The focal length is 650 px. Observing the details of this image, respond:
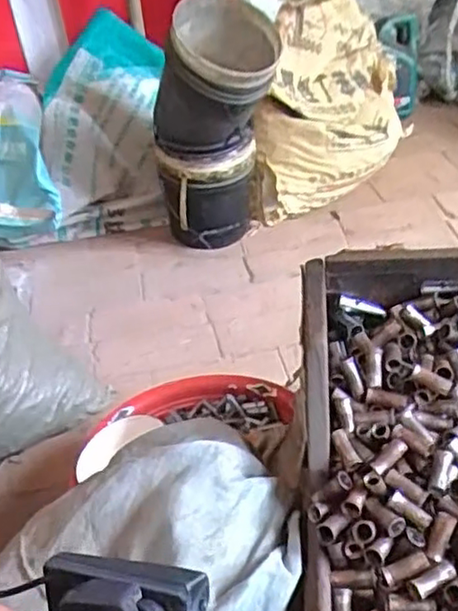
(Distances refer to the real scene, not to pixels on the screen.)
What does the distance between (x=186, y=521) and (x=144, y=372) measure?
86.8cm

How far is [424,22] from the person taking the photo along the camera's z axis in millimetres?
2062

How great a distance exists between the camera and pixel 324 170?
1601 mm

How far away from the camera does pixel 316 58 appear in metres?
1.698

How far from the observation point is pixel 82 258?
151.3cm

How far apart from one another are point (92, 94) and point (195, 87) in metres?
0.434

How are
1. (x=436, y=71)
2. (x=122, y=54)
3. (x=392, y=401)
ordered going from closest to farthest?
1. (x=392, y=401)
2. (x=122, y=54)
3. (x=436, y=71)

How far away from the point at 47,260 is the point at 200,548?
1.275 meters

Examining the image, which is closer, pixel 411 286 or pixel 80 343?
pixel 411 286

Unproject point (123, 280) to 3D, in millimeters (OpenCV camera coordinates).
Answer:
(-241, -56, 1494)

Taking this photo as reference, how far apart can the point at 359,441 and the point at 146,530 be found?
140mm

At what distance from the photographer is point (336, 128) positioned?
1573 millimetres

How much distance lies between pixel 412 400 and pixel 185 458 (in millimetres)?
147

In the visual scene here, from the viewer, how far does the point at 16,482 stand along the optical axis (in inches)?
42.14

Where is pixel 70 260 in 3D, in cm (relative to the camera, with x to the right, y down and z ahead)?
(-36.4, -10.2, 150.9)

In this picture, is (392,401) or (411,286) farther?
(411,286)

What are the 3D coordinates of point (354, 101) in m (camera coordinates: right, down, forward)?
(0.312, -0.504, 1.658)

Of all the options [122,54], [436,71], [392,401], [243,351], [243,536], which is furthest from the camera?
[436,71]

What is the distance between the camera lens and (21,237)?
4.847 ft

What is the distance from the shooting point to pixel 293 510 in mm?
412

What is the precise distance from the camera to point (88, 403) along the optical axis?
43.10 inches

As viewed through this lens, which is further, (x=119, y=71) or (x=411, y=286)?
(x=119, y=71)

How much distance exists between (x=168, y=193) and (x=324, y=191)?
1.279 ft
